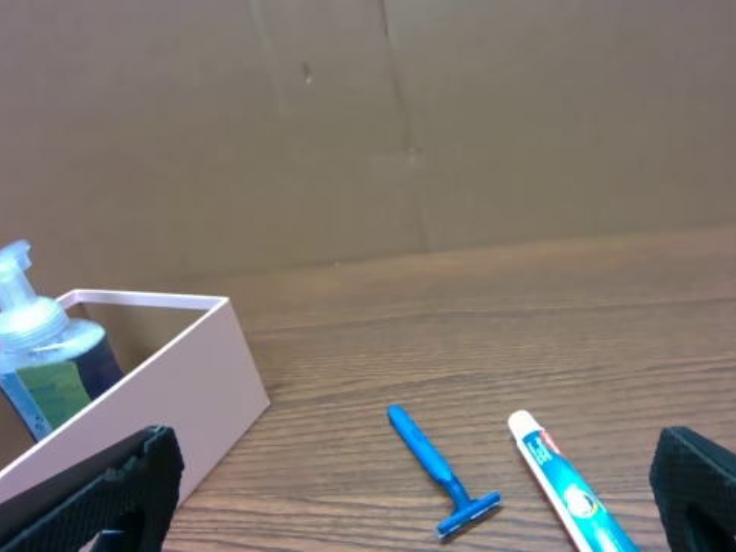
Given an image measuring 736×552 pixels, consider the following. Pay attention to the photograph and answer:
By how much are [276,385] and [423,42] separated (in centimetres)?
38.4

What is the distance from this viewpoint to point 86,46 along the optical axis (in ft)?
1.994

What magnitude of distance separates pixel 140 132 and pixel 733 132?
2.278 feet

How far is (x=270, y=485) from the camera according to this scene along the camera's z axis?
0.345 m

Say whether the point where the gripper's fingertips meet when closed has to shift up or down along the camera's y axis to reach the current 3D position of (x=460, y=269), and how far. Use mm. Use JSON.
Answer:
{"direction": "up", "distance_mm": 42}

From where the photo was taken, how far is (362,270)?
631 mm

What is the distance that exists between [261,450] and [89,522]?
0.318 metres

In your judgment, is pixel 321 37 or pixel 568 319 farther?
pixel 321 37

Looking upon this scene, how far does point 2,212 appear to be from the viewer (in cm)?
74.7

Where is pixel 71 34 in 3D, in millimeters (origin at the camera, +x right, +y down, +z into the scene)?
(-344, -282, 605)

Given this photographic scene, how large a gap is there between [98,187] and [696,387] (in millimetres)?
721

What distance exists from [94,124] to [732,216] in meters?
0.784

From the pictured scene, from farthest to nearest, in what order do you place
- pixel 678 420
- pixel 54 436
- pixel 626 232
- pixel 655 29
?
1. pixel 626 232
2. pixel 655 29
3. pixel 678 420
4. pixel 54 436

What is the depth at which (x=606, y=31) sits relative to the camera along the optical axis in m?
0.486

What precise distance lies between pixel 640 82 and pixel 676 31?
5.5 cm

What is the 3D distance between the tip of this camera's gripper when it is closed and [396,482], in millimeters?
248

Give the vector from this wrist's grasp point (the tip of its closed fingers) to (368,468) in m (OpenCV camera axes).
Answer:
(-0.007, 0.096, 0.243)

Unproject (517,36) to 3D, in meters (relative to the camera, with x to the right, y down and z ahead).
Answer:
(0.157, -0.251, 0.506)

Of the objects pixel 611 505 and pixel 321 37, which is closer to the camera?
pixel 611 505

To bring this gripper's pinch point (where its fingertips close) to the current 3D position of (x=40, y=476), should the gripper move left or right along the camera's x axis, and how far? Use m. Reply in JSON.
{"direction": "left", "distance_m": 0.163}

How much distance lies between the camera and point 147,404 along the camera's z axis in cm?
29.8

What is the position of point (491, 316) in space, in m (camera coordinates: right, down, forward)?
(0.120, 0.039, 0.474)

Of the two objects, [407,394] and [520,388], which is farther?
[407,394]

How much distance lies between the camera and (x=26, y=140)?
0.683 meters

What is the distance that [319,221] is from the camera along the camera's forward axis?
0.652m

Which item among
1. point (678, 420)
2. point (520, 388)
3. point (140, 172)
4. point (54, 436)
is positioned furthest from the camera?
point (140, 172)

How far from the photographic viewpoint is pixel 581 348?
39.8cm
